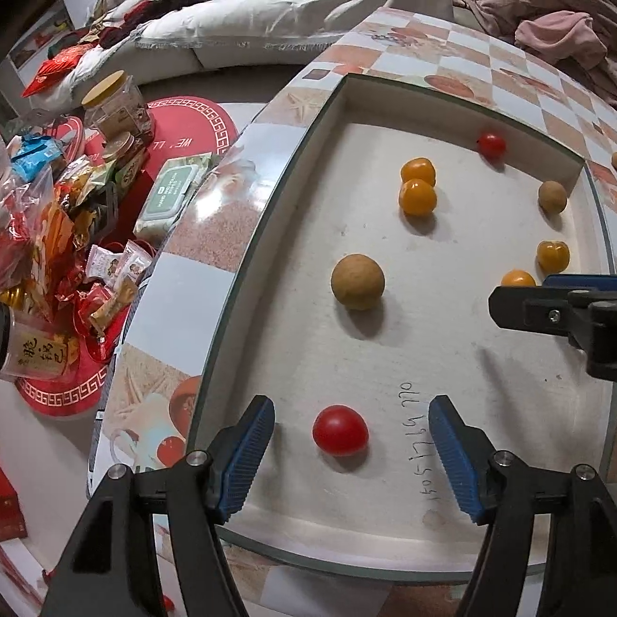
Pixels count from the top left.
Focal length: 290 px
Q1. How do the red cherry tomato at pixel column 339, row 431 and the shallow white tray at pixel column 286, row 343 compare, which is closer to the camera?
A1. the red cherry tomato

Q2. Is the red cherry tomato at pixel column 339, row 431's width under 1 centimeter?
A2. no

